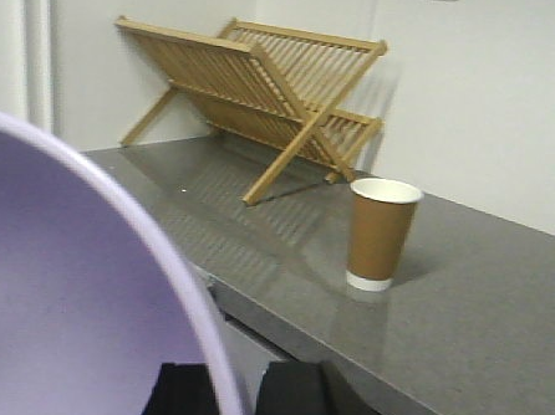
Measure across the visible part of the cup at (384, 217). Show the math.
Real span ~ 15.1 cm
Edges: (381, 290), (387, 178)
Apparent span = sqrt((387 - 381)**2 + (290 - 178)**2) = 112 px
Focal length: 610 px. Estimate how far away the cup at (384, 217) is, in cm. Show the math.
Distance from the camera = focal length * real span / apparent span = 610 * 15.1 / 112 = 82.2 cm
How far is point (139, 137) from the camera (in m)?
1.409
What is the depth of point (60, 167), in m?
0.118
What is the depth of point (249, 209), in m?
1.061
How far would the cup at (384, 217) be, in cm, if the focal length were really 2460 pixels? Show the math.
Distance from the camera = focal length * real span / apparent span = 2460 * 15.1 / 112 = 331.7 cm
